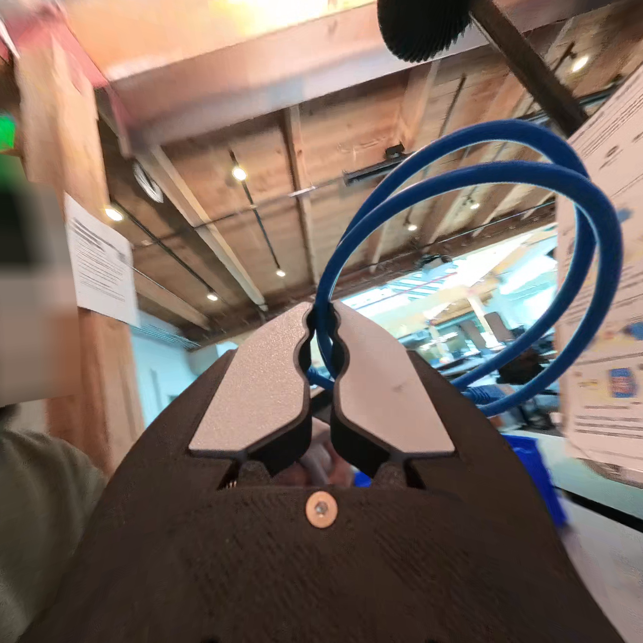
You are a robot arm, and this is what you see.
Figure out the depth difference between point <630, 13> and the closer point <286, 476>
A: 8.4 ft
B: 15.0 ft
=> A
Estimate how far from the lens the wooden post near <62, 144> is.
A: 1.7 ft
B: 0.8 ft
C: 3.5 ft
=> C
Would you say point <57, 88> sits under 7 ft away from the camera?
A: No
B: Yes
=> B
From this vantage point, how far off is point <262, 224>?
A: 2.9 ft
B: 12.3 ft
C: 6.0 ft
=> B
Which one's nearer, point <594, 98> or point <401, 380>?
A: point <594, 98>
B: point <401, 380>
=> B
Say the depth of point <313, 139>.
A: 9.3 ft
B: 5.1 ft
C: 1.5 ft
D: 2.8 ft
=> A
